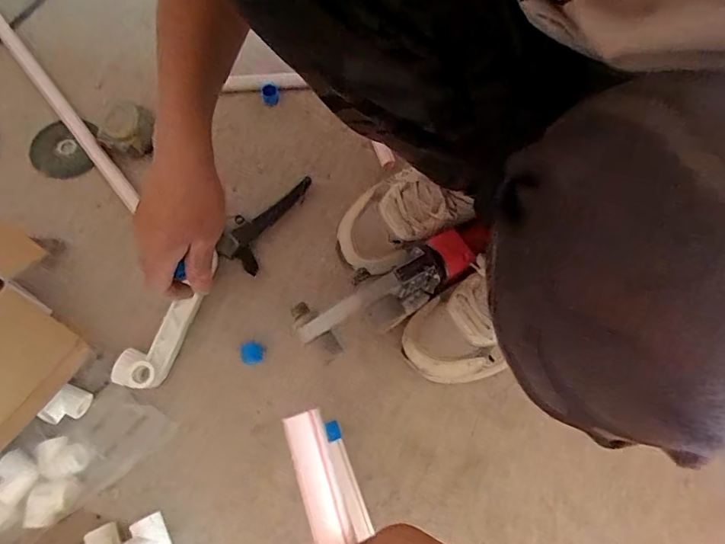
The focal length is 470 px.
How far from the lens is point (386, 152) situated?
0.664 meters

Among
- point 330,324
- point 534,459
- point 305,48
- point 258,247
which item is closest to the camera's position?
point 305,48

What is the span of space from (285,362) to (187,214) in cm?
23.9

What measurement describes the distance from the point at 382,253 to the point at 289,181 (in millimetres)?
191

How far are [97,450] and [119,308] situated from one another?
16.6 centimetres

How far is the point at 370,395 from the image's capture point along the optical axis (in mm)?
571

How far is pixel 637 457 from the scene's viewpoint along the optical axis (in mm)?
549

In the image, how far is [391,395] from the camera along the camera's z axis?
57.4 centimetres

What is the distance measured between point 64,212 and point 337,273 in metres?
0.367

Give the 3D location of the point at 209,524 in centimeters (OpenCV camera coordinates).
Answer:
(-16.7, 27.4, 51.4)

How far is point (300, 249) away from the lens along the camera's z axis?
0.632m

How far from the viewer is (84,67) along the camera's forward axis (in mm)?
692

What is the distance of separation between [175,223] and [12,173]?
0.387 m

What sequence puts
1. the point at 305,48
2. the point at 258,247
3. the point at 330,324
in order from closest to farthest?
the point at 305,48, the point at 330,324, the point at 258,247

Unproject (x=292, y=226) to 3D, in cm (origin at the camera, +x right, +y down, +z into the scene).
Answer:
(-9.5, -6.1, 63.9)

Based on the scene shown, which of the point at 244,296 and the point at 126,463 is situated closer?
the point at 126,463

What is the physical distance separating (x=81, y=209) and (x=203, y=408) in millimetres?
313

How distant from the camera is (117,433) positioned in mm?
536

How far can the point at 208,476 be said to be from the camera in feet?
1.738

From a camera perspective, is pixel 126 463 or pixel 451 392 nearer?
pixel 126 463

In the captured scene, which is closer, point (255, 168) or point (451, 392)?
point (451, 392)

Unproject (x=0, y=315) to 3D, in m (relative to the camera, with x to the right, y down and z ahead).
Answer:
(-0.365, 0.044, 0.476)

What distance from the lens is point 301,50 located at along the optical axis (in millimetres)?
309
